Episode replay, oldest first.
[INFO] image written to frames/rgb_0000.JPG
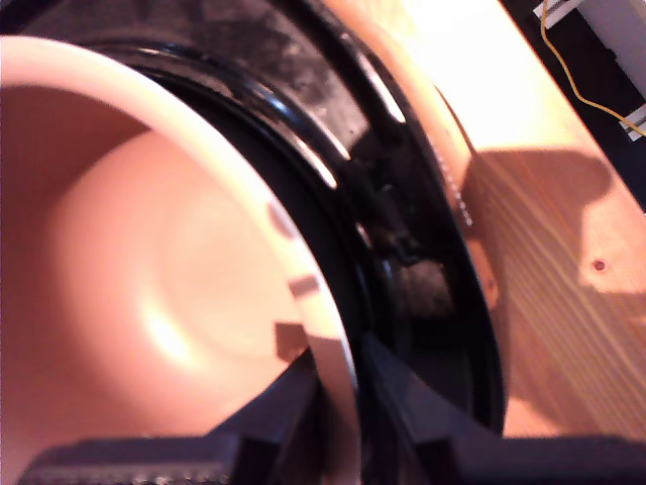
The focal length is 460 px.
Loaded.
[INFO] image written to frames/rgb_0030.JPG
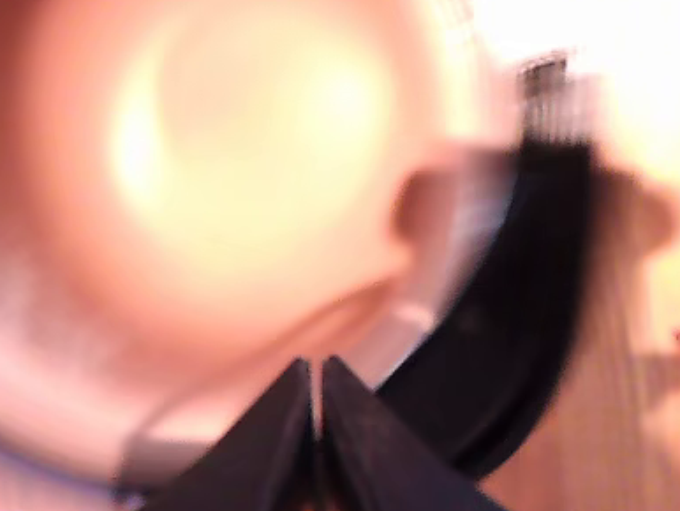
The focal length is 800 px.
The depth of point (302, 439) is 11 cm.
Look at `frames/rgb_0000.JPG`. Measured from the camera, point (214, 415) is 18 cm away.
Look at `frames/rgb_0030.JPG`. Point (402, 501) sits 9 cm from the camera.
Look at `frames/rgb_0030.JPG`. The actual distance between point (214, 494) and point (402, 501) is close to 2 cm.
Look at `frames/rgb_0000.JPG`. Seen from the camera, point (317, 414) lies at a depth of 10 cm.
